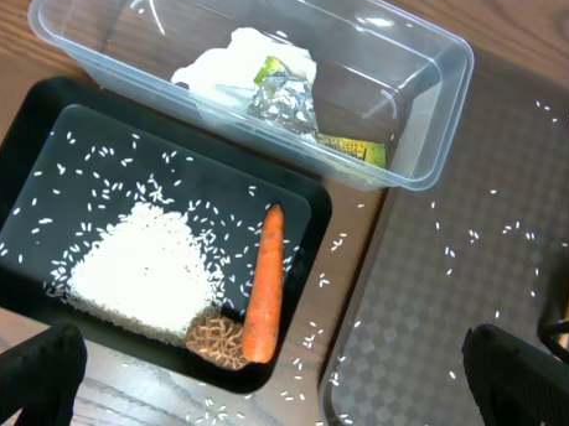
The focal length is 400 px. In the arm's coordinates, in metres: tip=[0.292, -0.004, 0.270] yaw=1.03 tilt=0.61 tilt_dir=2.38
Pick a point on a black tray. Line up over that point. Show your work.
Black tray: at (67, 108)
Spot straight below the gripper: (230, 281)
Error right in the image ≈ -0.152 m
Error up in the image ≈ 0.152 m
Image right, in the arm's axes = (cos(yaw), sin(yaw)) = (cos(1.03), sin(1.03)) = (0.515, 0.857)
Image up, in the arm's axes = (-sin(yaw), cos(yaw)) = (-0.857, 0.515)
Move = error right × image right + error up × image up = -0.152 × (0.515, 0.857) + 0.152 × (-0.857, 0.515) = (-0.209, -0.052) m
New position = tip + move = (0.292, -0.004) + (-0.209, -0.052) = (0.083, -0.056) m
Distance to move = √((-0.209)² + (-0.052)²) = 0.215 m
Lined up before moving (within 0.02 m)? 0.215 ≥ 0.02, so no
